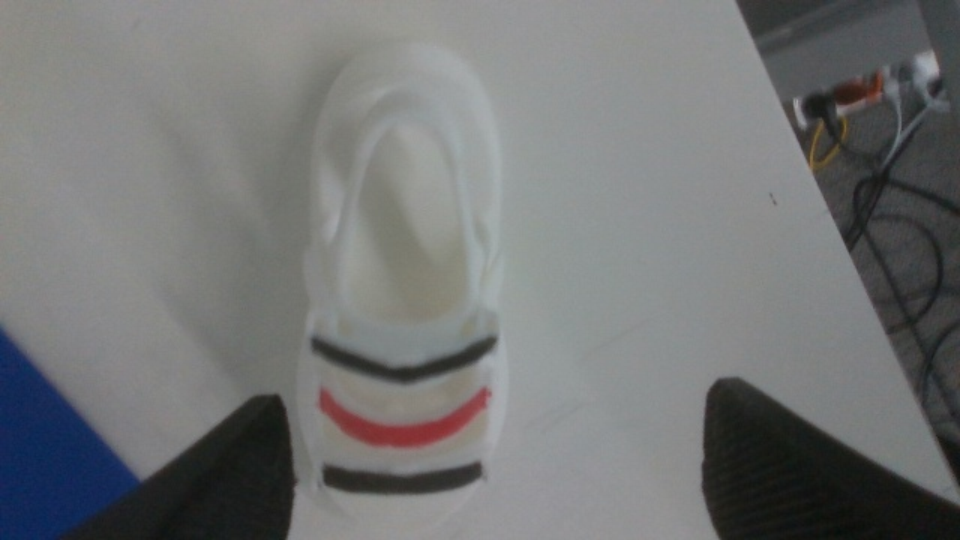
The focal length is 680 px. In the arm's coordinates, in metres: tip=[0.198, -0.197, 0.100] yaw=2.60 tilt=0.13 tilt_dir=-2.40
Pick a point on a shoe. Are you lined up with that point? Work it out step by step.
Shoe: at (402, 285)
Spot straight below the gripper: (487, 345)
Offset right in the image ≈ -0.022 m
Offset up in the image ≈ 0.012 m
Image right, in the arm's axes = (cos(yaw), sin(yaw)) = (cos(2.60), sin(2.60)) = (-0.857, 0.516)
Image up, in the arm's axes = (-sin(yaw), cos(yaw)) = (-0.516, -0.857)
Move = offset right × image right + offset up × image up = -0.022 × (-0.857, 0.516) + 0.012 × (-0.516, -0.857) = (0.013, -0.022) m
Target = tip + move = (0.198, -0.197) + (0.013, -0.022) = (0.211, -0.219) m
Distance to move = √(0.013² + (-0.022)²) = 0.026 m
Lined up (within 0.02 m)? 0.026 ≥ 0.02, so no
